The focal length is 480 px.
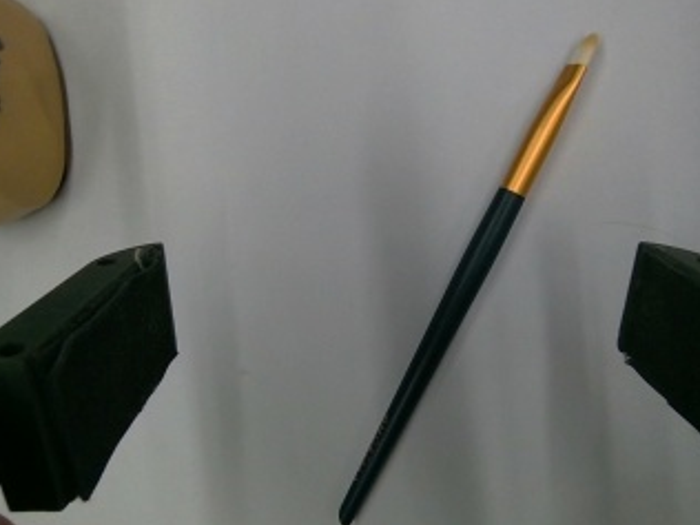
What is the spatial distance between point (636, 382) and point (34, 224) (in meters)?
0.208

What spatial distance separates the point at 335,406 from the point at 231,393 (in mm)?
36

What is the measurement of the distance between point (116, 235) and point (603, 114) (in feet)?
0.521

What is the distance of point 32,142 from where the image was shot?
6.22 inches

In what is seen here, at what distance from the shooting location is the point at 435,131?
0.135 metres

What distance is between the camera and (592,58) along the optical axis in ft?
0.398

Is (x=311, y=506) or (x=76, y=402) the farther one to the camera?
(x=311, y=506)

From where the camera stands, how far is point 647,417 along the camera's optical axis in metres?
0.120

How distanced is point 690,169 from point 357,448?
118mm

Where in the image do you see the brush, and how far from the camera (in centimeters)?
[470, 280], 12.8 centimeters

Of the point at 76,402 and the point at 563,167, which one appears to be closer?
the point at 76,402

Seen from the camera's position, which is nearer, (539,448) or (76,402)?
(76,402)

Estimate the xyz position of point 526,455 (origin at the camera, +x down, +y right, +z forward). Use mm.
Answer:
(53, 48, 130)

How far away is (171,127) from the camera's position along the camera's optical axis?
0.532ft

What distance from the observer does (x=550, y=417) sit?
128mm

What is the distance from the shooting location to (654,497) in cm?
12.0

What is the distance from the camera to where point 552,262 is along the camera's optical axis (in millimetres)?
126

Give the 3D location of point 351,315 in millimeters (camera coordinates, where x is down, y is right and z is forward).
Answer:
(16, 0, 145)
